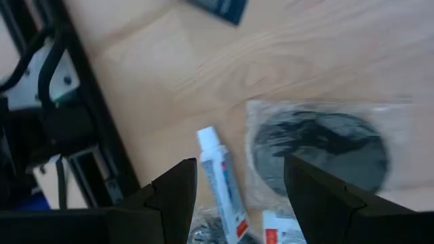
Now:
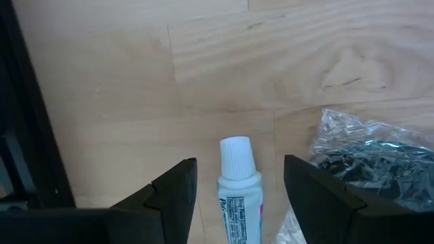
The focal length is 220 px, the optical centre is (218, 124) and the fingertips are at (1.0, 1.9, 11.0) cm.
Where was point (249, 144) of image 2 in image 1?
[213, 129]
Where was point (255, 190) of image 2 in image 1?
[218, 153]
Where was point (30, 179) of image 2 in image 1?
[115, 166]
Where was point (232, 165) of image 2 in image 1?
[204, 142]
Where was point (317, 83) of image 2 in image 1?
[242, 86]
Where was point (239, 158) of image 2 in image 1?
[207, 138]
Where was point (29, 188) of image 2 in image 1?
[115, 172]
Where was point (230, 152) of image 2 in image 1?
[202, 136]
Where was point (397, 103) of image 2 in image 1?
[291, 86]
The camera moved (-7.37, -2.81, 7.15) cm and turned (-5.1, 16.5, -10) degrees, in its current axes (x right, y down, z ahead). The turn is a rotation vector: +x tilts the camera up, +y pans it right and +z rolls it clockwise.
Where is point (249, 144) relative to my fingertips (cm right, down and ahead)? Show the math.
In image 1: (213, 129)
Lens distortion: small
Without the rotation = (213, 129) rotated by (5.1, -16.5, 10) degrees = (148, 102)
Shift in x = 148 − 249 = -101 px
Pixels from centre = 148 − 218 = -70 px
Depth = (focal length × move right − pixels from centre × move ahead) / shift = (220 × (-7.37) − (-70) × 7.15) / (-101) = (-1621.4 − (-500.5)) / (-101) = -1120.9 / (-101) = 11.1 cm
Right of the camera = (x − centre x) × depth / focal length = (249 − 218) × 11.1 / 220 = 1.6 cm
Down from the camera = (y − centre y) × depth / focal length = (144 − 124) × 11.1 / 220 = 1.0 cm
Offset = (right, down, depth) − fingertips = (1.6, 1.0, 11.1) − (1.0, 1.9, 11.0) = (0.6, -0.9, 0.1) cm
Would closing now pinch that exact spot? yes
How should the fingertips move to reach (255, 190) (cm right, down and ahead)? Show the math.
In image 1: (218, 153)
Lens distortion: small
Without the rotation = (218, 153) rotated by (5.1, -16.5, 10) degrees = (150, 128)
Shift in x = 150 − 255 = -105 px
Pixels from centre = 150 − 218 = -68 px
Depth = (focal length × move right − pixels from centre × move ahead) / shift = (220 × (-7.37) − (-68) × 7.15) / (-105) = (-1621.4 − (-486.2)) / (-105) = -1135.2 / (-105) = 10.8 cm
Right of the camera = (x − centre x) × depth / focal length = (255 − 218) × 10.8 / 220 = 1.8 cm
Down from the camera = (y − centre y) × depth / focal length = (190 − 124) × 10.8 / 220 = 3.2 cm
Offset = (right, down, depth) − fingertips = (1.8, 3.2, 10.8) − (1.0, 1.9, 11.0) = (0.8, 1.3, -0.2) cm
Would closing now pinch that exact spot? maybe
